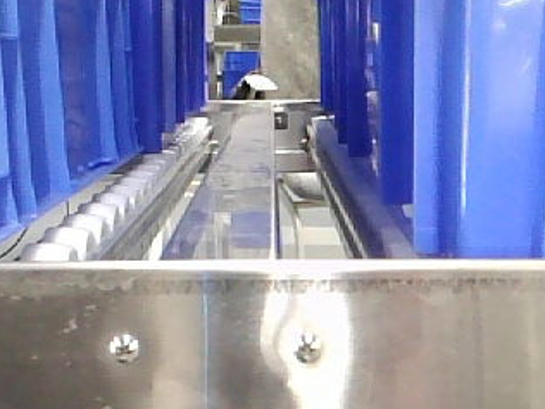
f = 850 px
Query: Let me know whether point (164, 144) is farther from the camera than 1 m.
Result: no
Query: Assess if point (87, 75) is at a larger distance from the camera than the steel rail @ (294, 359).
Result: yes
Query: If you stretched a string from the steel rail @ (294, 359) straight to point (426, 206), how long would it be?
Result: 0.079 m
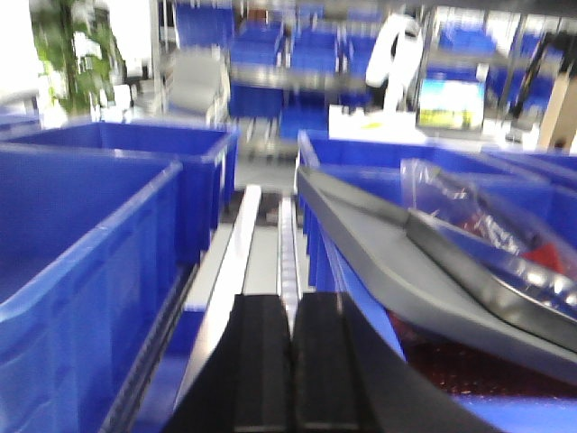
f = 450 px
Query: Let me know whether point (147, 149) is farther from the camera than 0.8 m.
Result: yes
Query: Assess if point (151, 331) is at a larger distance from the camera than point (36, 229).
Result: no
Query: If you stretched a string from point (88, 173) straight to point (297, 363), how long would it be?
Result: 0.615 m
